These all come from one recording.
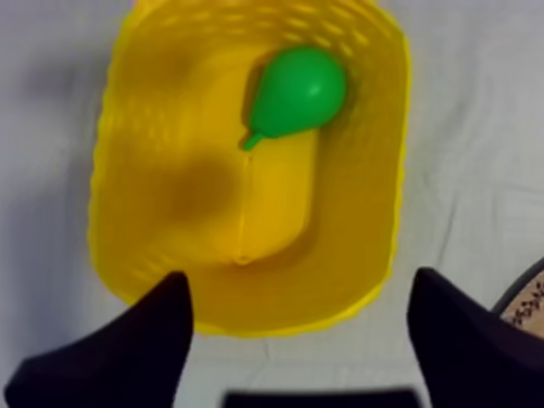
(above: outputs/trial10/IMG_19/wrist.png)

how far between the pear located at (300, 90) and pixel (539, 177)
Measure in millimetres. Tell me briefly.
Looks like 266 millimetres.

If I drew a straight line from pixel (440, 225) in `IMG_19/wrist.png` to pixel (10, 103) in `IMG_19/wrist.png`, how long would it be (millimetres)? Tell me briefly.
Roughly 431 millimetres.

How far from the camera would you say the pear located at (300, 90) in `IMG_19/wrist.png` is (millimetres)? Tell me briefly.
291 millimetres from the camera.

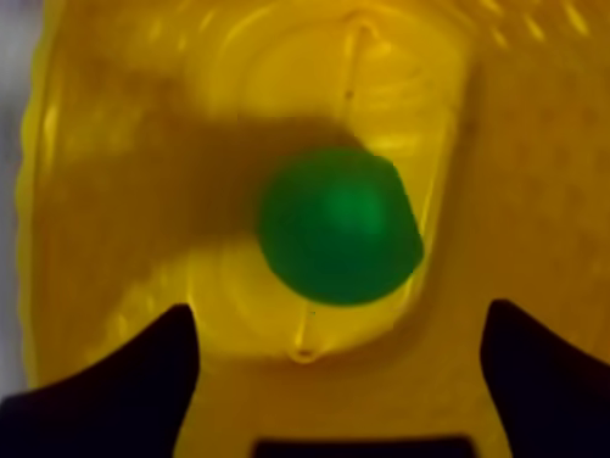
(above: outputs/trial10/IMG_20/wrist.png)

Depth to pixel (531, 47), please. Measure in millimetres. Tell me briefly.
161 millimetres.

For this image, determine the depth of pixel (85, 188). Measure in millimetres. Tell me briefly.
Looks like 136 millimetres.

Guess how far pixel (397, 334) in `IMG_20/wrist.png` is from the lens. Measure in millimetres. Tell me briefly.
Roughly 238 millimetres.

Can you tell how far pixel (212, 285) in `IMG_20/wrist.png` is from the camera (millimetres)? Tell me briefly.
The depth is 223 millimetres.

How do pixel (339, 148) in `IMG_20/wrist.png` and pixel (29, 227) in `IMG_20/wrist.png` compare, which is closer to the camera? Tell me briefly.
Pixel (29, 227) in `IMG_20/wrist.png` sits closer.

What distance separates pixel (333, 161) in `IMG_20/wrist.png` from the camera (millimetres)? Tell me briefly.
It's roughly 206 millimetres from the lens.

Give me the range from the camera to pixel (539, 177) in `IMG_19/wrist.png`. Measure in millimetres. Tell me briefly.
Depth: 364 millimetres.

